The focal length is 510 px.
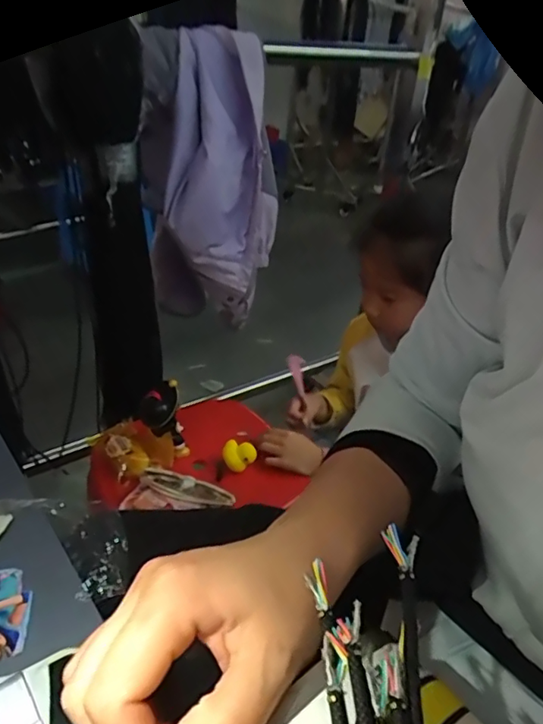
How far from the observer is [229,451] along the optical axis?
2.380ft

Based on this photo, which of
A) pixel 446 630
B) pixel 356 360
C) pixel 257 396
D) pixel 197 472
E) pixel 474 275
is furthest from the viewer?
pixel 257 396

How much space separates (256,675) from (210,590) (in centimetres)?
3.1

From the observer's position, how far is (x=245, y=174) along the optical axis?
0.896 m

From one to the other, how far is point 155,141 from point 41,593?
72.8 cm

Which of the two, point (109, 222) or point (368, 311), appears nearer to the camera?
point (109, 222)

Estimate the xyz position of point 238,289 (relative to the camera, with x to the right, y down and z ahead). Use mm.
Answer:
(-61, -135, 951)

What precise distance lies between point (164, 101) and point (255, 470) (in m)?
0.612

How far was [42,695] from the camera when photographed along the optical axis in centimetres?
29.6

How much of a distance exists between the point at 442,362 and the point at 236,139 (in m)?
0.695

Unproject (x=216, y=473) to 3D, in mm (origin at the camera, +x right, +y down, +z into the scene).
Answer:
(-77, 156, 715)

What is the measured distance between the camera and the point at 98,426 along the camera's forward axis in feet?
4.097

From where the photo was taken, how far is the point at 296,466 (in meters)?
0.724

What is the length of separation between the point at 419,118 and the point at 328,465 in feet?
3.578

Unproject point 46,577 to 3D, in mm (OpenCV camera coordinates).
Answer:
(-174, 167, 397)

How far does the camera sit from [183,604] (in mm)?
177

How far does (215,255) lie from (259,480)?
426mm

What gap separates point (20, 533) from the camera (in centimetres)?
40.0

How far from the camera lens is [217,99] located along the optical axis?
831 mm

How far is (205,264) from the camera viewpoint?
3.053 ft

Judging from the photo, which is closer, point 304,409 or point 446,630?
point 446,630

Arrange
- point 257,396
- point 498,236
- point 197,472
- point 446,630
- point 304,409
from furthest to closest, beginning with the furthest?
1. point 257,396
2. point 304,409
3. point 197,472
4. point 446,630
5. point 498,236

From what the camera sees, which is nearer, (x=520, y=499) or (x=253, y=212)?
(x=520, y=499)
